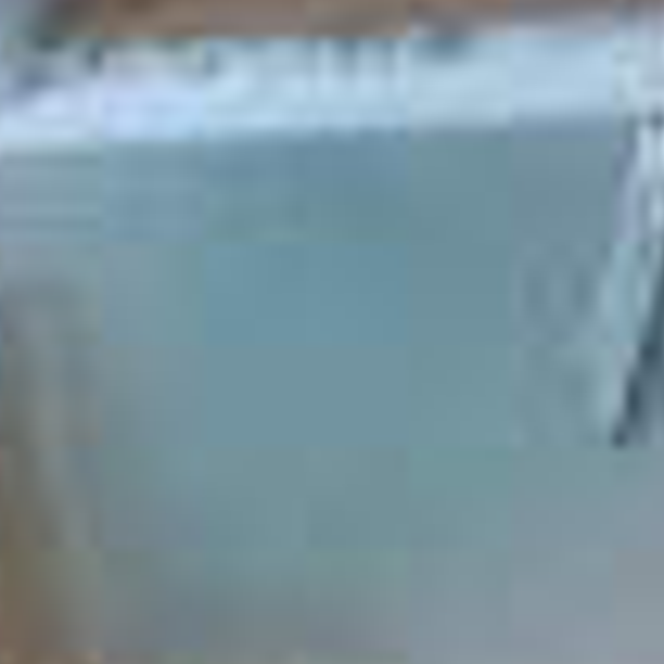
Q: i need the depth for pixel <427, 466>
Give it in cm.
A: I'd say 46.1 centimetres.
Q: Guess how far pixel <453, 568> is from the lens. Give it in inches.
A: About 19.2 inches from the camera.
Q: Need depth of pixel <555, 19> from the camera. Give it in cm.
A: The camera is 41.4 centimetres from pixel <555, 19>.
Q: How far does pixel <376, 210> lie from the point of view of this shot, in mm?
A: Pixel <376, 210> sits about 407 millimetres away.
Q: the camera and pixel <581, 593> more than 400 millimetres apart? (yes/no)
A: yes
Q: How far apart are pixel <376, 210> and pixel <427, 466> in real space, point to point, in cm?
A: Around 10.1 centimetres, point to point.
